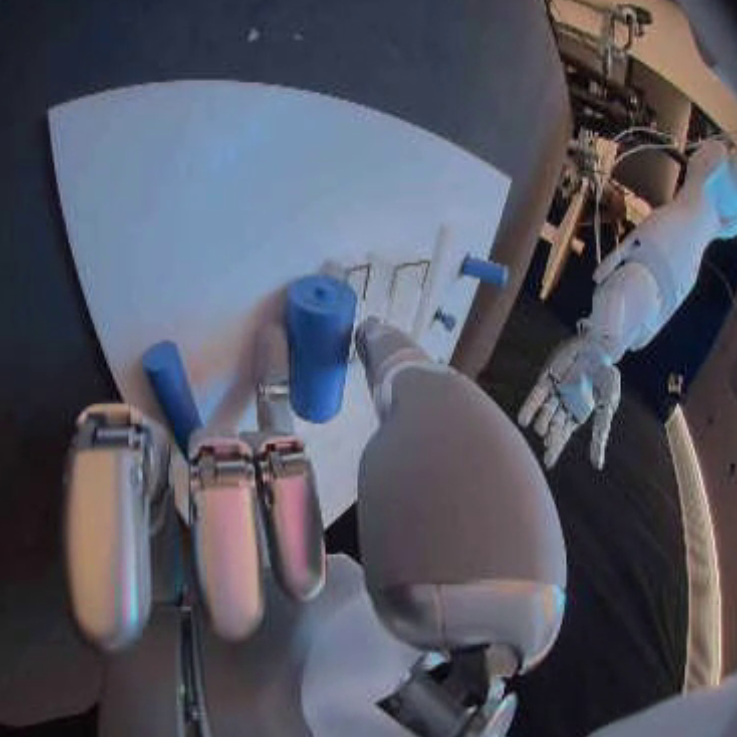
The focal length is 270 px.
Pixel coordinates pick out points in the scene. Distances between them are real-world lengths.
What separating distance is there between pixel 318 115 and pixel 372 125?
0.113 feet

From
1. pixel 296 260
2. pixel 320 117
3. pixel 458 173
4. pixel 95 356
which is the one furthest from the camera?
pixel 458 173

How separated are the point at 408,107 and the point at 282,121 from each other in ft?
0.275

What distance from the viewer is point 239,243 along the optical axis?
0.099 metres

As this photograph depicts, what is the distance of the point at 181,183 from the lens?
2.81 inches

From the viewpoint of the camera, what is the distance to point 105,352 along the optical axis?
71mm

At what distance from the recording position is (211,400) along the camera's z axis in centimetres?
12.0

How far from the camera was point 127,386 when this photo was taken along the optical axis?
0.268 feet

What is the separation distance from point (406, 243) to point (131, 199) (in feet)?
0.541

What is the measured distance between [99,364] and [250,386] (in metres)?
0.077

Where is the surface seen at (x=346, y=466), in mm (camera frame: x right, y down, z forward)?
(-24, 88, 292)

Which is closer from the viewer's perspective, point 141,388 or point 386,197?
point 141,388

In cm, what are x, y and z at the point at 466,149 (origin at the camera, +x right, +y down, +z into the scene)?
(8.5, -14.5, 19.5)

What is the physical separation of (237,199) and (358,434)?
21.7cm

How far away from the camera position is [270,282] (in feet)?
0.391

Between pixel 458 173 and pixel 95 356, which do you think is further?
pixel 458 173

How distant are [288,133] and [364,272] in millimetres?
72

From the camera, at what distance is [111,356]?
0.072 metres

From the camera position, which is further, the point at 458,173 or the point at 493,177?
the point at 493,177

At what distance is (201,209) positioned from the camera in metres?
0.081

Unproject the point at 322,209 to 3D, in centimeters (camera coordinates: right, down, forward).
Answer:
(-2.1, -6.2, 12.3)

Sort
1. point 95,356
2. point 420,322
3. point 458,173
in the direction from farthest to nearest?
point 420,322
point 458,173
point 95,356

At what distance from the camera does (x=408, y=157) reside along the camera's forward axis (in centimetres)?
14.9
